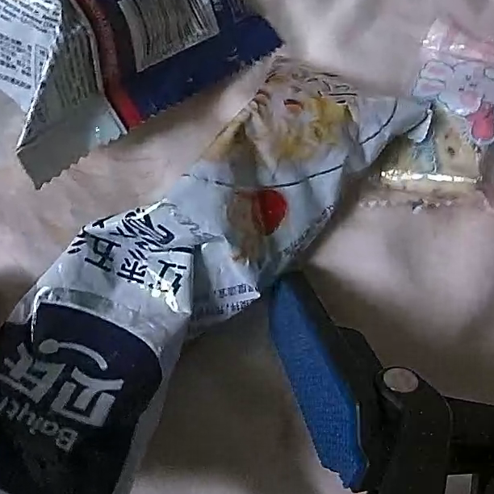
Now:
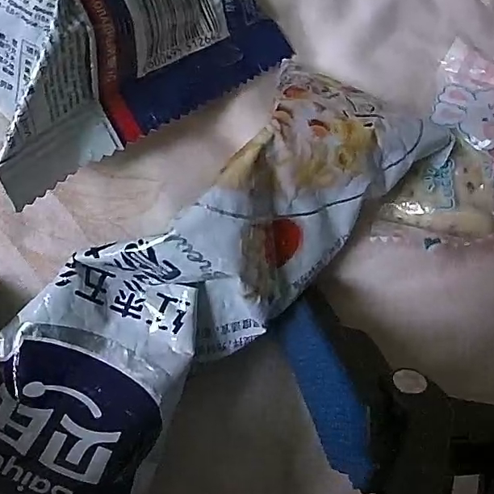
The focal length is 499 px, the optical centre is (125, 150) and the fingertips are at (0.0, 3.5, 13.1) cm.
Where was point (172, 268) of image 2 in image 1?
[166, 232]
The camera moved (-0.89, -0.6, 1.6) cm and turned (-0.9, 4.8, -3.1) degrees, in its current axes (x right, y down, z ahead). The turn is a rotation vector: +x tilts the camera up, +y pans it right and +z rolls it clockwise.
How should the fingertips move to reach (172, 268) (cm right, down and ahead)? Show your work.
Match in image 1: (166, 232)
Lens distortion: small
Corrected for the turn = (166, 232) rotated by (0.9, -4.8, 3.1) degrees = (120, 225)
Parallax in x = 120 - 172 = -52 px
Pixels from centre = 120 - 125 = -5 px
Depth = (focal length · move right - pixels from centre · move ahead) / parallax = (499 · (-0.89) - (-5) · 1.6) / (-52) = (-444.11 - (-8)) / (-52) = -436.11 / (-52) = 8.4 cm
Right of the camera = (x - centre x) · depth / focal length = (172 - 125) · 8.4 / 499 = 0.8 cm
Down from the camera = (y - centre y) · depth / focal length = (268 - 150) · 8.4 / 499 = 2.0 cm
From the fingertips = (right, down, depth) - fingertips = (0.8, 2.0, 8.4) - (0.0, 3.5, 13.1) = (0.8, -1.5, -4.7) cm
Between the fingers? no
